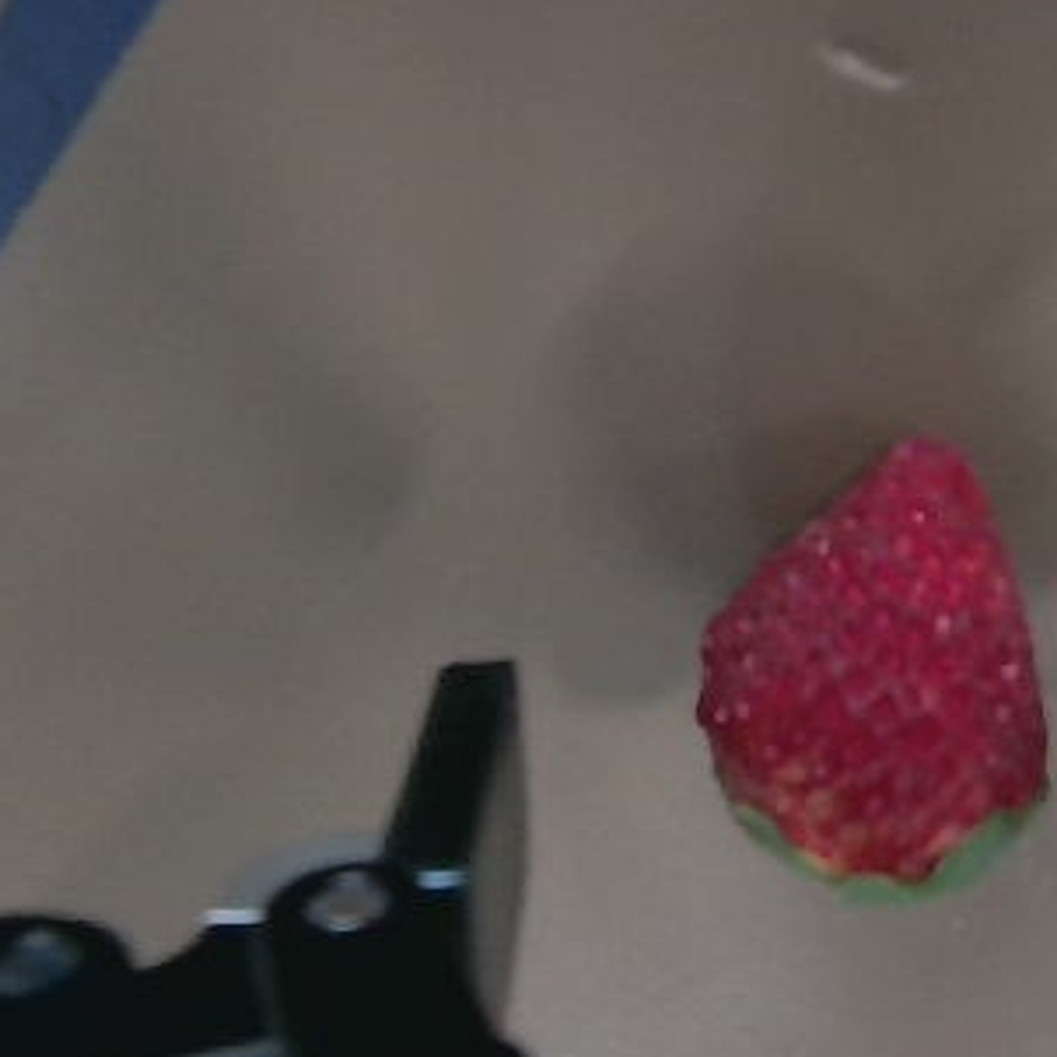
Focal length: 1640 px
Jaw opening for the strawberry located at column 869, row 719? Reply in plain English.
The width across the strawberry located at column 869, row 719 works out to 2.8 cm.

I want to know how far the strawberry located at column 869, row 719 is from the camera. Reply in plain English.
Relative to the camera, the strawberry located at column 869, row 719 sits at a depth of 13.3 cm.

